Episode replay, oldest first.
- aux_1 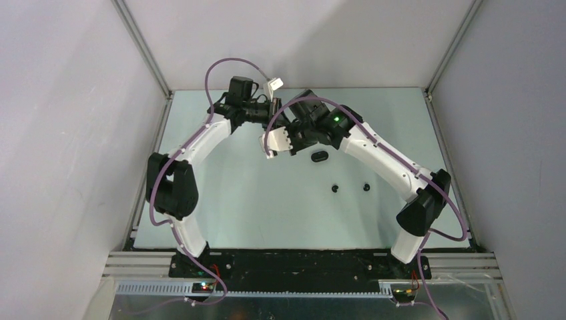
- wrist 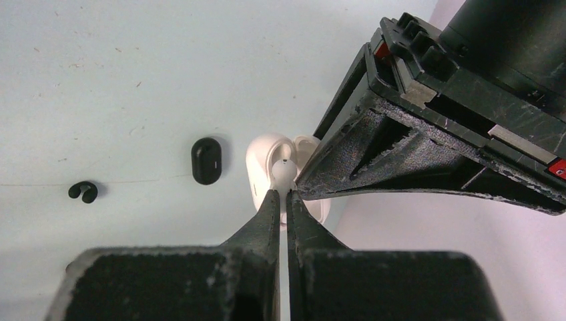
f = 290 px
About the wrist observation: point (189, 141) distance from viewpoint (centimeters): 37
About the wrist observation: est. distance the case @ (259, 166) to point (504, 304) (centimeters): 48
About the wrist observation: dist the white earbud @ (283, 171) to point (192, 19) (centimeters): 24
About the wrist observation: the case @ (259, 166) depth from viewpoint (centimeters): 16
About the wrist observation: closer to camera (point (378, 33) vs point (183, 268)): point (183, 268)
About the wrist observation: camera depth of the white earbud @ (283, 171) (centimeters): 15
